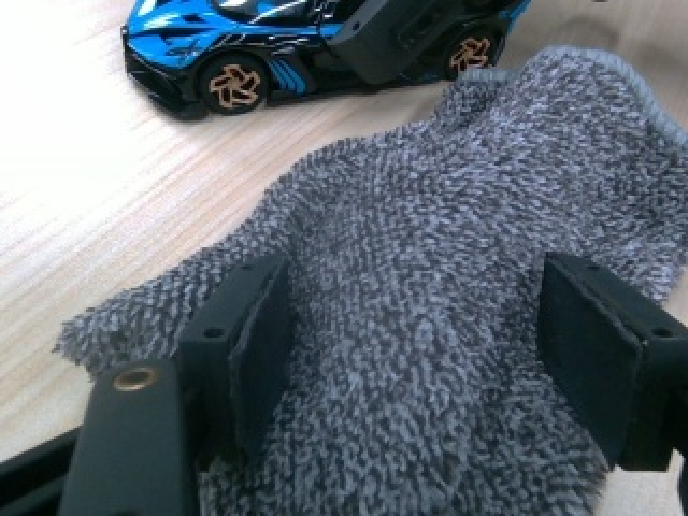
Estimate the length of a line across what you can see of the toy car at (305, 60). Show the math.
Physical size ≈ 13.6 cm
Endpoints: (125, 60), (495, 60)
Size in the image = 495 - 125 = 370 px
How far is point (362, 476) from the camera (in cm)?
7.2
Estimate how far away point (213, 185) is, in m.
0.143
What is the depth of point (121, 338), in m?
0.085
